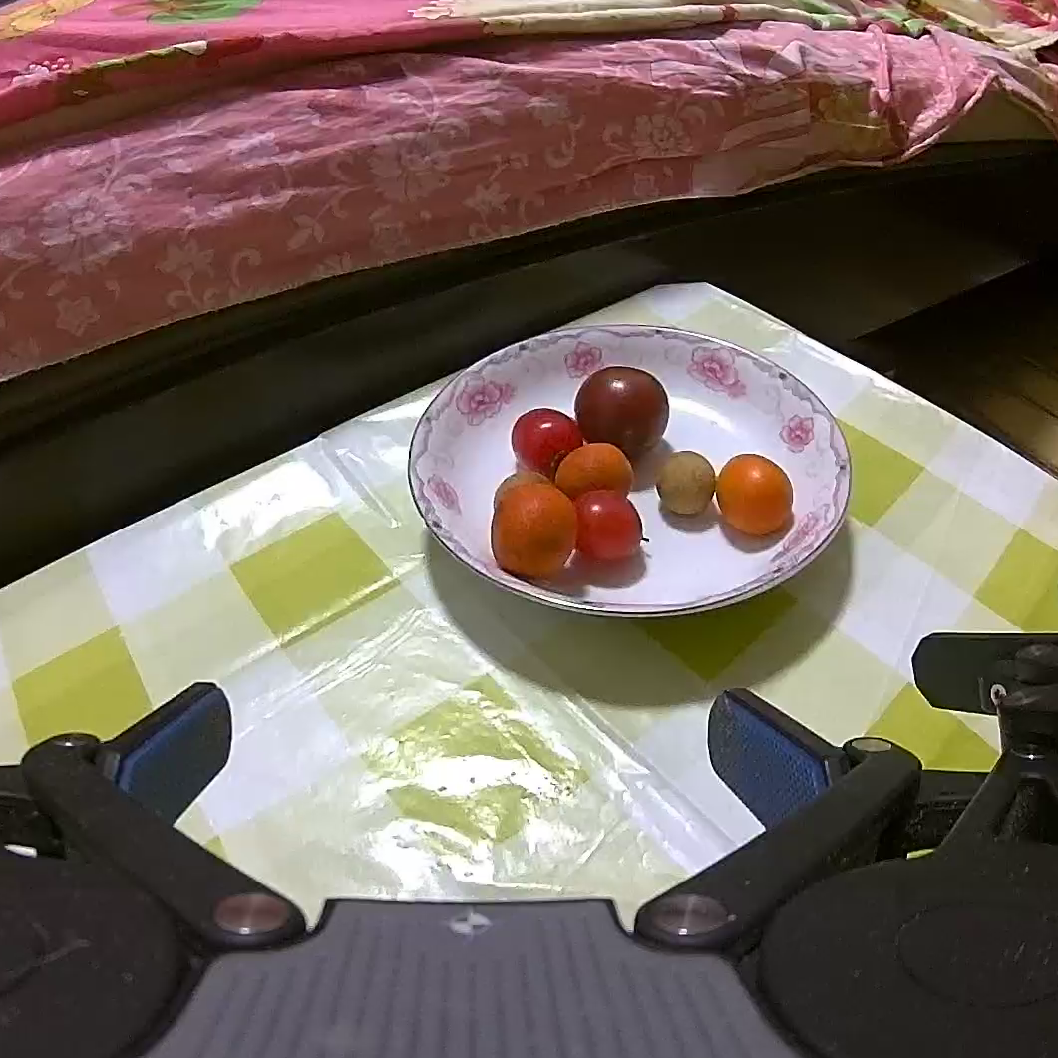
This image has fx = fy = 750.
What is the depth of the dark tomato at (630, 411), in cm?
31.9
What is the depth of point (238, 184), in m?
0.31
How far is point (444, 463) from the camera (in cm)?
31.4
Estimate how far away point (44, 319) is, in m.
0.30
